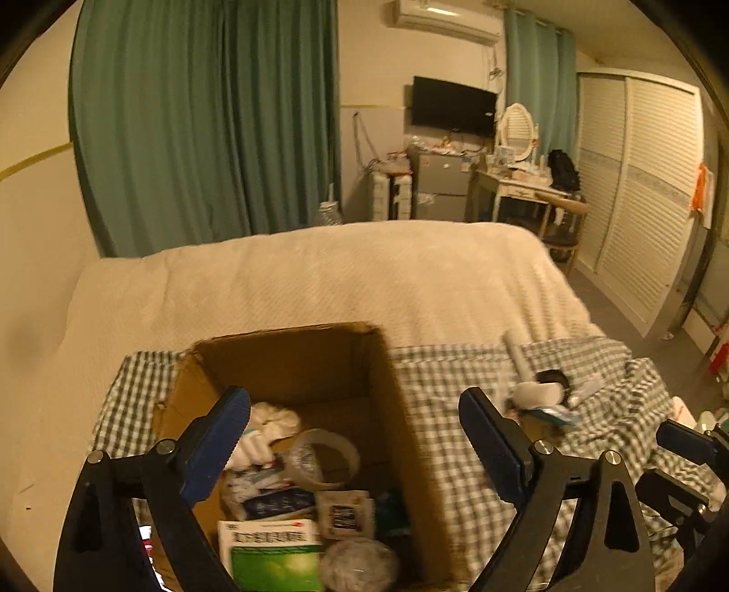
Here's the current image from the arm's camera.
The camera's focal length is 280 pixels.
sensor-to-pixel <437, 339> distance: 18 in
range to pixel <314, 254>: 23 in
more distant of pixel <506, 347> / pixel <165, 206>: Pixel <165, 206>
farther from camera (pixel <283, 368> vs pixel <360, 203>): Pixel <360, 203>
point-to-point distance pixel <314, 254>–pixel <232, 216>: 73 in
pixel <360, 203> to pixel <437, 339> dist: 78 in
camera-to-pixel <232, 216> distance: 81 in
